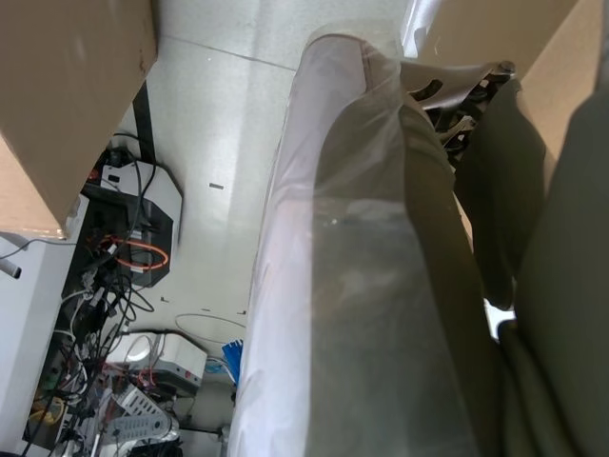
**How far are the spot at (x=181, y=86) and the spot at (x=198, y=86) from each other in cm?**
3.6

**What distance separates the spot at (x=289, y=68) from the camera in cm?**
71.2

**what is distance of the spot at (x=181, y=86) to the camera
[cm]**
76.9

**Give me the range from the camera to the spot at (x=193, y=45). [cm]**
69.4

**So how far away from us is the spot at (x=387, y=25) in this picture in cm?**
62.6

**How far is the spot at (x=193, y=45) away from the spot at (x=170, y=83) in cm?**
10.9

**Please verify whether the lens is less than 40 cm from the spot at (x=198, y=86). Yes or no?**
no

